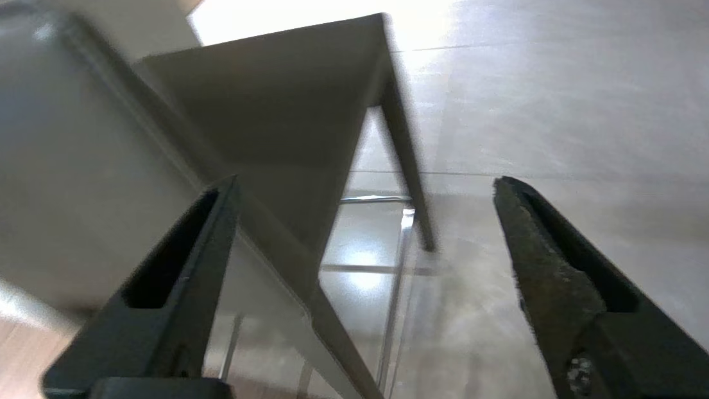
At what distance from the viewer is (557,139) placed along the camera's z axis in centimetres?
110.8

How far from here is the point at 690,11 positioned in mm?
1304

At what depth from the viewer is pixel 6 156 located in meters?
0.20

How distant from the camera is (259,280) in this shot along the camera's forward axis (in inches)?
11.45

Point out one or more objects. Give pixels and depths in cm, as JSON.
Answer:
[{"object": "tiled floor", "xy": [565, 96], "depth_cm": 120.5}, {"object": "stool", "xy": [284, 96], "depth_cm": 46.5}]

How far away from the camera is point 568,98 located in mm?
1199

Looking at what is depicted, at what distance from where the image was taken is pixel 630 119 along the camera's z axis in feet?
3.59

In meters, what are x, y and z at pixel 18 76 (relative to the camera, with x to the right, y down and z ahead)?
(-0.131, -0.048, 0.154)

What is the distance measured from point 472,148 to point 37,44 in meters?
1.11

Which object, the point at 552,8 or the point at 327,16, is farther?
the point at 327,16

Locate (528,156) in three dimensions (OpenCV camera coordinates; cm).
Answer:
(45.2, -11.2, 109.3)

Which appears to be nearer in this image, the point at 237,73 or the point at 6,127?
the point at 6,127

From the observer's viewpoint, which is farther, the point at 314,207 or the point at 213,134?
the point at 213,134

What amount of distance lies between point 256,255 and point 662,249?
902 mm

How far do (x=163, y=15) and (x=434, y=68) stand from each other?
896mm

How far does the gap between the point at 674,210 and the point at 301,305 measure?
93.0 centimetres

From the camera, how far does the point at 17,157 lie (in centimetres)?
20.1

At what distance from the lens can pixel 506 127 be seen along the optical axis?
1.18 m
